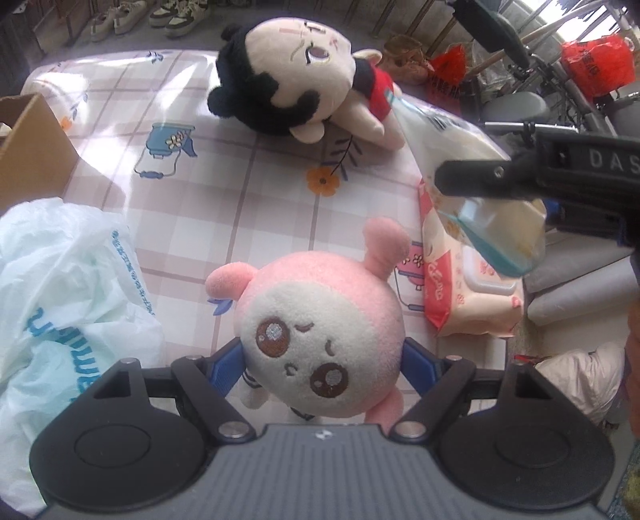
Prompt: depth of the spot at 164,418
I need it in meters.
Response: 0.061

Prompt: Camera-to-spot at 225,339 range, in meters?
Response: 0.245

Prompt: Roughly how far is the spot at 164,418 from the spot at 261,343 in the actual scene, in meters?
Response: 0.067

